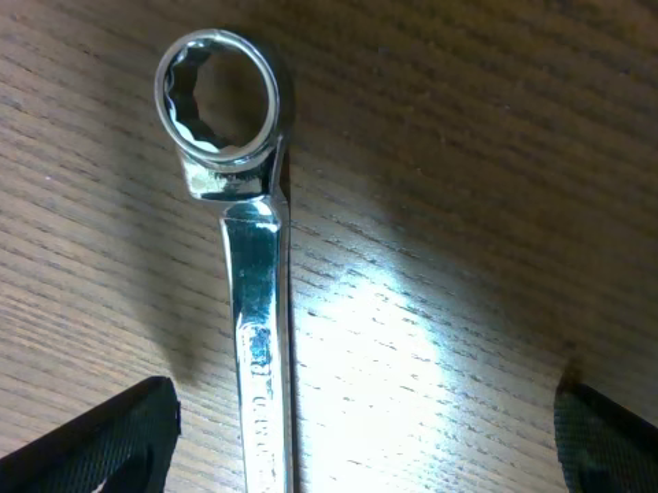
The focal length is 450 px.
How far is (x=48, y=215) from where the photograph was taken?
9.5cm

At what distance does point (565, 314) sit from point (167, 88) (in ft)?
0.273

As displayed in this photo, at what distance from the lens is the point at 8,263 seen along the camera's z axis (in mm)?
102

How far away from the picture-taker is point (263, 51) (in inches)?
2.84

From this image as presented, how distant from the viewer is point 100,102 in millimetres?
83

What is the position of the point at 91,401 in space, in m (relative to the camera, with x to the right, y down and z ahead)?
(-0.059, 0.039, 0.116)

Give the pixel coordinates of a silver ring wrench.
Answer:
[255, 275]

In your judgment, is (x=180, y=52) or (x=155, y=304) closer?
(x=180, y=52)

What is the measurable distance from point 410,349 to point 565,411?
0.034m

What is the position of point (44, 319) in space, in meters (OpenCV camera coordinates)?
(-0.064, 0.017, 0.107)

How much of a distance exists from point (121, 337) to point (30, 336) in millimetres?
23

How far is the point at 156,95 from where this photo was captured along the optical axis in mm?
73

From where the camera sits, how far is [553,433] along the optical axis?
98 millimetres

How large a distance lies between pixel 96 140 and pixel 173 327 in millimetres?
42

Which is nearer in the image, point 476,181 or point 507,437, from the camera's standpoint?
point 476,181

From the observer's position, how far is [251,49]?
0.070 metres

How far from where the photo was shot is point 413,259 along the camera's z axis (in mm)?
85
